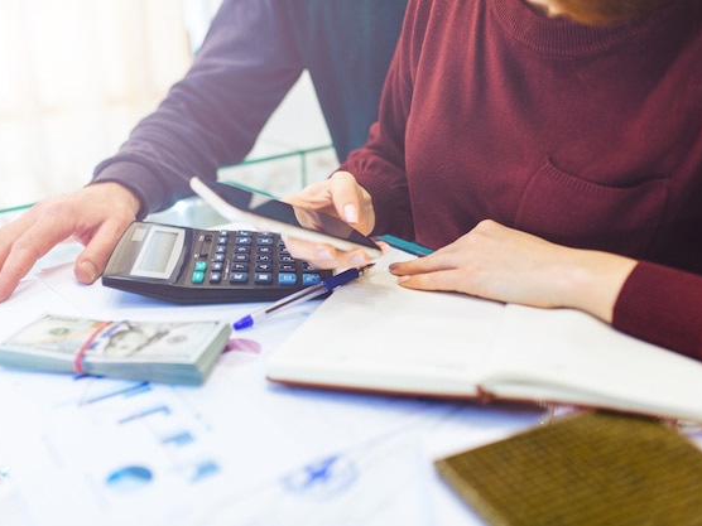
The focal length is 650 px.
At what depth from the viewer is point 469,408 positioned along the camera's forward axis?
1.37 feet

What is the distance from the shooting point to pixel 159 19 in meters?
1.47

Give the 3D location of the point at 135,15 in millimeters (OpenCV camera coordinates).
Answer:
(-475, -546, 1432)

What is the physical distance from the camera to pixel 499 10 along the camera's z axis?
68cm

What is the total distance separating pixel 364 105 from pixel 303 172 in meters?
0.17

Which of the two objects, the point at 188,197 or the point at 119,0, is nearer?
the point at 188,197

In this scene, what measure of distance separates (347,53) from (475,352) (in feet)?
2.44

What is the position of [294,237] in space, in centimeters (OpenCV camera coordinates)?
(-5, -2, 53)

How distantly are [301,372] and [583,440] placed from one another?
175mm

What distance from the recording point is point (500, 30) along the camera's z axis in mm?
685

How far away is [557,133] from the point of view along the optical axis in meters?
0.66

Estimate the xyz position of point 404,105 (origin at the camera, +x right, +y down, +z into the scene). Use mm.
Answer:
(69, -204, 847)

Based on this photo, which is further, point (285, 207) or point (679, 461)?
point (285, 207)

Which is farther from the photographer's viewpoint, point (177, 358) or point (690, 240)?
point (690, 240)

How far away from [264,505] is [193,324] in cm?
19

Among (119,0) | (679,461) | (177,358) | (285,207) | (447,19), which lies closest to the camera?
(679,461)

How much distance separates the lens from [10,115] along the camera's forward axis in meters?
1.35

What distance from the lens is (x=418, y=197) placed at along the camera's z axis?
80 centimetres

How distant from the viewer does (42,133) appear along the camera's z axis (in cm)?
139

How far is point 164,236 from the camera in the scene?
648 mm

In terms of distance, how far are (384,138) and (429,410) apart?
53 centimetres

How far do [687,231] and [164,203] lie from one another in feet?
1.98

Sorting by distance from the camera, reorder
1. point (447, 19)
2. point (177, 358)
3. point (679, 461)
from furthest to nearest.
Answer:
point (447, 19) > point (177, 358) > point (679, 461)
